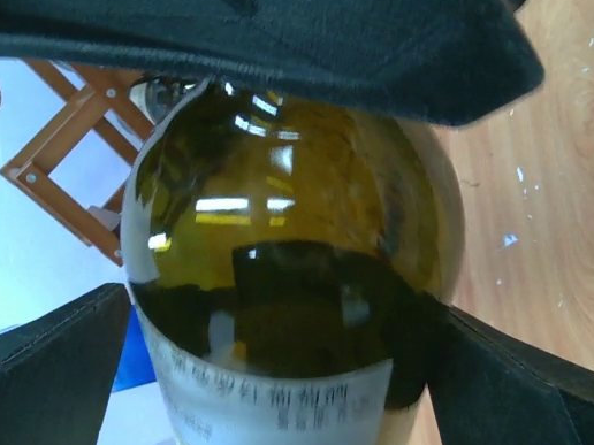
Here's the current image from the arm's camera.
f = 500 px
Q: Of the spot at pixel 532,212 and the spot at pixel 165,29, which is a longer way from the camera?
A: The spot at pixel 532,212.
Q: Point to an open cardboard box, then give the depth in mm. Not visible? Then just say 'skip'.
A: skip
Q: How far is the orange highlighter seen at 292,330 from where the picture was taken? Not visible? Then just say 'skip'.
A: skip
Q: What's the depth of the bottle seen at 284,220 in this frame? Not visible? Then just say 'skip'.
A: ~82 millimeters.
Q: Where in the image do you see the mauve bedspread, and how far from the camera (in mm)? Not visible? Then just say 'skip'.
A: skip
